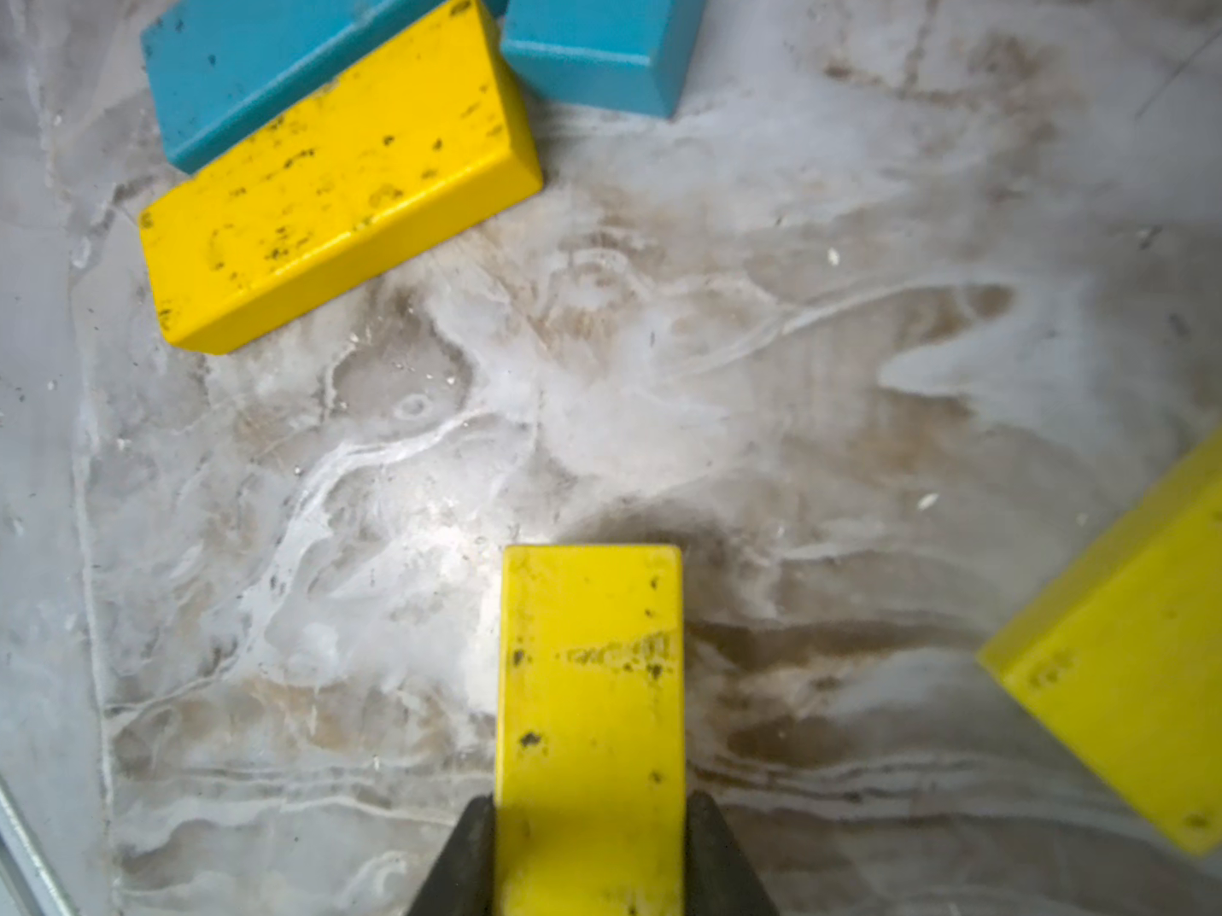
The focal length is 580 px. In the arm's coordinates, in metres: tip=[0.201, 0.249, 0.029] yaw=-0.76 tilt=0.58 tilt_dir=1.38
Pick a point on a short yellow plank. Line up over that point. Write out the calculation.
Short yellow plank: pixel (1221, 647)
Spot straight below the gripper: (596, 827)
Gap right in the image ≈ 0.079 m
Gap up in the image ≈ 0.034 m
Image right, in the arm's axes = (cos(yaw), sin(yaw)) = (cos(-0.76), sin(-0.76)) = (0.725, -0.689)
Image up, in the arm's axes = (-sin(yaw), cos(yaw)) = (0.689, 0.725)
Move = gap right · image right + gap up · image up = 0.079 · (0.725, -0.689) + 0.034 · (0.689, 0.725) = (0.081, -0.030) m
New position = tip + move = (0.201, 0.249) + (0.081, -0.030) = (0.282, 0.219) m
Distance to move = √(0.081² + (-0.030)²) = 0.086 m
Lined up before the move (within 0.02 m)? 0.086 ≥ 0.02, so no
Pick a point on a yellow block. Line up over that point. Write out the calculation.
Yellow block: pixel (401, 156)
Spot straight below the gripper: (596, 827)
Gap right in the image ≈ -0.037 m
Gap up in the image ≈ 0.108 m
Image right, in the arm's axes = (cos(yaw), sin(yaw)) = (cos(-0.76), sin(-0.76)) = (0.725, -0.689)
Image up, in the arm's axes = (-sin(yaw), cos(yaw)) = (0.689, 0.725)
Move = gap right · image right + gap up · image up = -0.037 · (0.725, -0.689) + 0.108 · (0.689, 0.725) = (0.048, 0.104) m
New position = tip + move = (0.201, 0.249) + (0.048, 0.104) = (0.249, 0.353) m
Distance to move = √(0.048² + 0.104²) = 0.115 m
Lined up before the move (within 0.02 m)? 0.115 ≥ 0.02, so no
